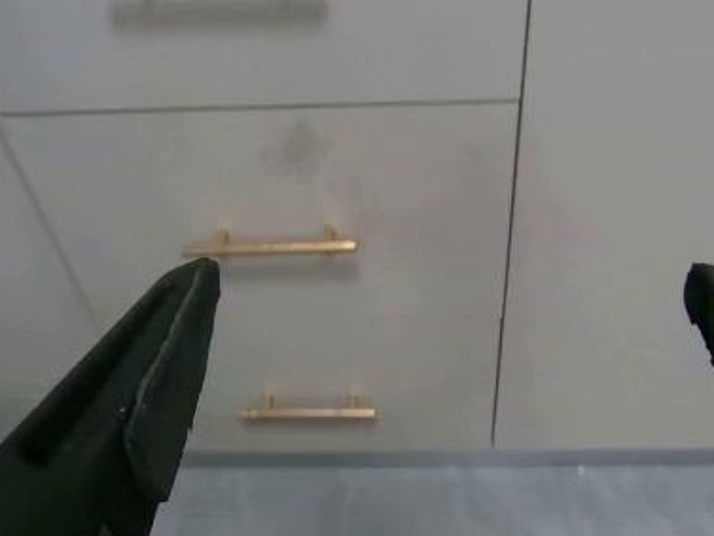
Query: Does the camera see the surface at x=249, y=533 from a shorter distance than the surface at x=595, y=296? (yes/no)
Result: No
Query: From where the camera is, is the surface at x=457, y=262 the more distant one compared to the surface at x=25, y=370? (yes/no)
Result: No
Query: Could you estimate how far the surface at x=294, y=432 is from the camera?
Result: Roughly 28.9 in.
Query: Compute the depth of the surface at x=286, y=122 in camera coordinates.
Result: Looks like 18.4 in.
